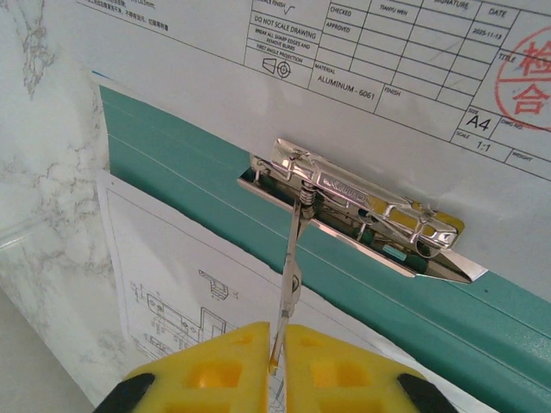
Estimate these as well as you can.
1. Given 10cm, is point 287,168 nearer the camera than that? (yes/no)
no
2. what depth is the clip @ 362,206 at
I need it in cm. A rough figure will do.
12
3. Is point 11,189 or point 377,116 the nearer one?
point 377,116
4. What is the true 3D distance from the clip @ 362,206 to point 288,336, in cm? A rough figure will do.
6
